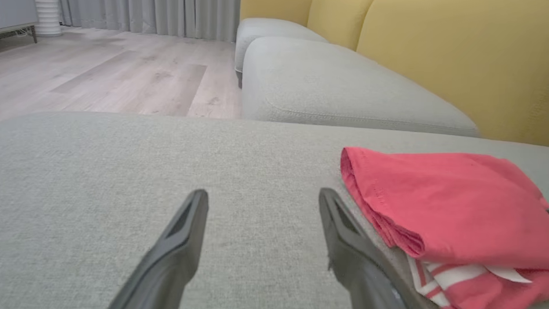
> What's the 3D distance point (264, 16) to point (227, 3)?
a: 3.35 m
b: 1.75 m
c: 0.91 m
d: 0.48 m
c: 0.91 m
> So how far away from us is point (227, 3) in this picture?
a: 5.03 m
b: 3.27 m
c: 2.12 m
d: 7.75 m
b: 3.27 m
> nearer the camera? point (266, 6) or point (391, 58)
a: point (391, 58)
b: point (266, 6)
a: point (391, 58)
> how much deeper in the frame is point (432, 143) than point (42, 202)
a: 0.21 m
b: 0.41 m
a: 0.21 m
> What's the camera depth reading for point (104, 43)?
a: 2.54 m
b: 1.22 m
a: 2.54 m
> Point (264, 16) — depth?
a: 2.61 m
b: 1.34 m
a: 2.61 m
